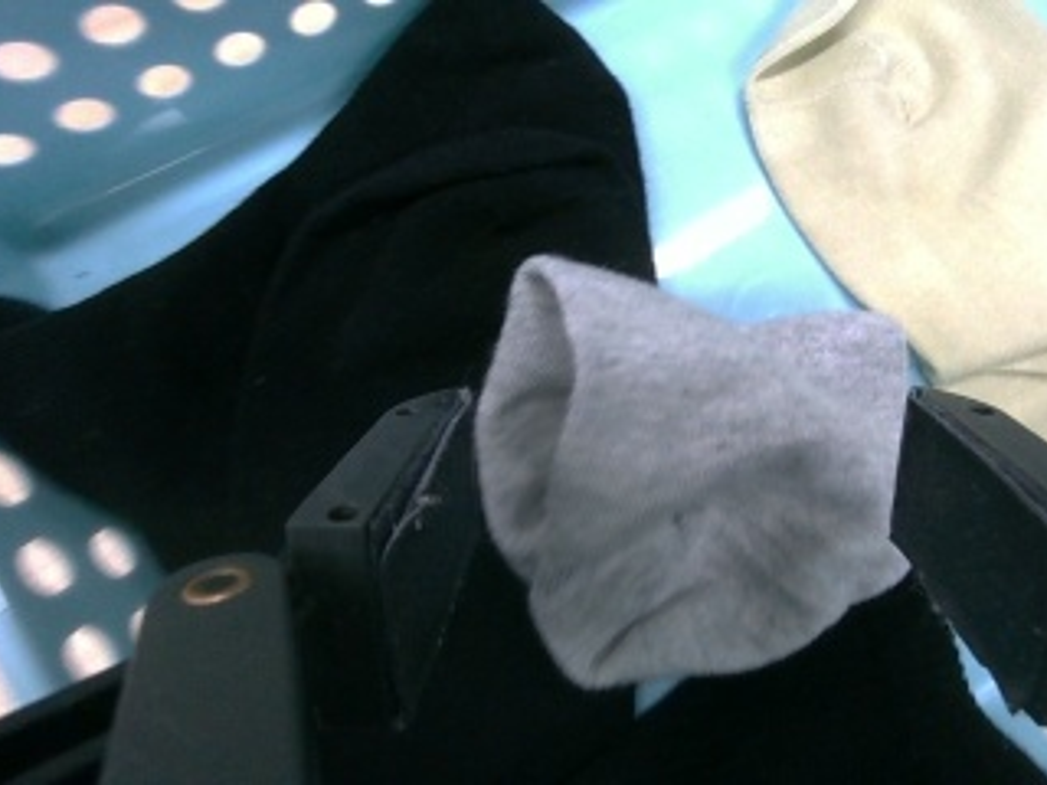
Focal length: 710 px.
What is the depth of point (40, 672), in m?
0.10
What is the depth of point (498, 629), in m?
0.14
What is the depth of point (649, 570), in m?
0.12
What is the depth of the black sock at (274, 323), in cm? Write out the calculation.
Physical size ≈ 12.7 cm
Opposite edges: (40, 470), (626, 105)
Size in the image = √((626 − 40)² + (470 − 105)²) = 690 px
Distance from the camera = focal length × physical size ÷ size in the image = 710 × 12.7 ÷ 690 = 13.1 cm
